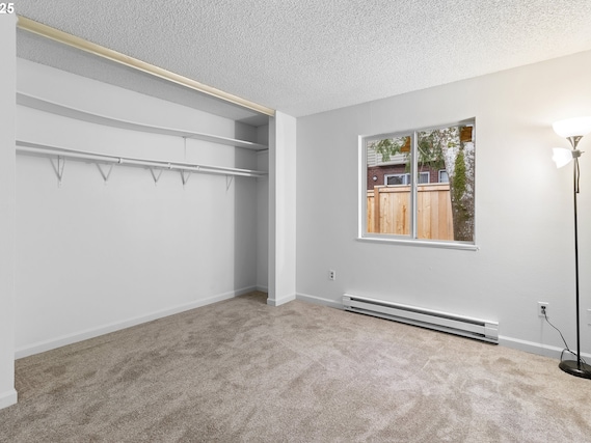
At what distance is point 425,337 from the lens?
2.90 meters

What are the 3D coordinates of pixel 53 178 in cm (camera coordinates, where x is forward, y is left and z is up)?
(269, 202, 35)

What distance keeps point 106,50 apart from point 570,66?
139 inches

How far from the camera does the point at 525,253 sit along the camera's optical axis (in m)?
2.65

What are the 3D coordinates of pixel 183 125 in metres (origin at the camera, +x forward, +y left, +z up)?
(3.67, 1.28, 1.10)

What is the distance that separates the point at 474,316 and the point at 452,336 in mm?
266

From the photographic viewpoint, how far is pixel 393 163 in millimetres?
3517

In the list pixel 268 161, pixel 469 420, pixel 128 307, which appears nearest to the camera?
pixel 469 420

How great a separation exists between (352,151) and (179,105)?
2036mm

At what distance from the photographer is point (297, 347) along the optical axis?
2.70 meters

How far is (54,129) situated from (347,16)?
8.16 feet

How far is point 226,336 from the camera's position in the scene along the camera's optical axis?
2929 mm

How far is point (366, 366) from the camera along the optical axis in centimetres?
237

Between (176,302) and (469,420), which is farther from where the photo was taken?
(176,302)

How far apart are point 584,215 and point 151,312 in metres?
3.96

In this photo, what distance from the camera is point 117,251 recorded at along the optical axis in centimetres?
312

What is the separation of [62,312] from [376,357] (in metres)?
2.65

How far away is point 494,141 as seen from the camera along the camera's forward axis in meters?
2.77

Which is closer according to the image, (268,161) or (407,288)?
(407,288)

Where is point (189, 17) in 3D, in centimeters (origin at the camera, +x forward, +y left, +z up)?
(203, 67, 129)

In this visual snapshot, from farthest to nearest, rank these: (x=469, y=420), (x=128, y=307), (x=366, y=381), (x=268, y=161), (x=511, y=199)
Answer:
(x=268, y=161)
(x=128, y=307)
(x=511, y=199)
(x=366, y=381)
(x=469, y=420)

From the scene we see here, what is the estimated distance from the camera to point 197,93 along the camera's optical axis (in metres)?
3.28
